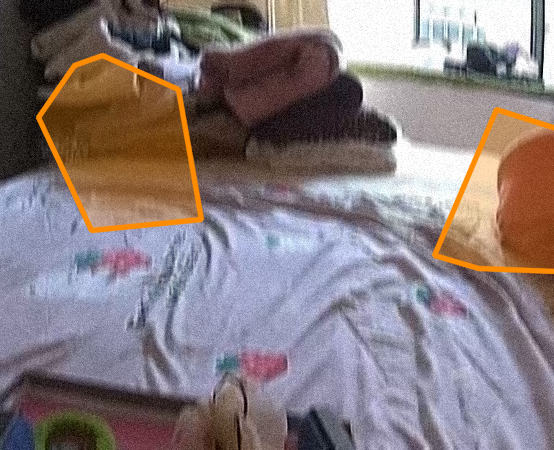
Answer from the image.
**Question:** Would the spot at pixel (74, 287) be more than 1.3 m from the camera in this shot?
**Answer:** no

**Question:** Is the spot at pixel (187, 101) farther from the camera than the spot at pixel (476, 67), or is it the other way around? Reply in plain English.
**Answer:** The spot at pixel (476, 67) is further.

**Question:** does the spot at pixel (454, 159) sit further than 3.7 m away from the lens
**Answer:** no

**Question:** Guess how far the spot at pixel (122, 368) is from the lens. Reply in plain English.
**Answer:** Close to 0.49 m.

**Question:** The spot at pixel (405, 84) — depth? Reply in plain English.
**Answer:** The depth is 2.78 m.

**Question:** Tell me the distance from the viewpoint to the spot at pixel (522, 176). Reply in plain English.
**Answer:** That's 0.84 m.

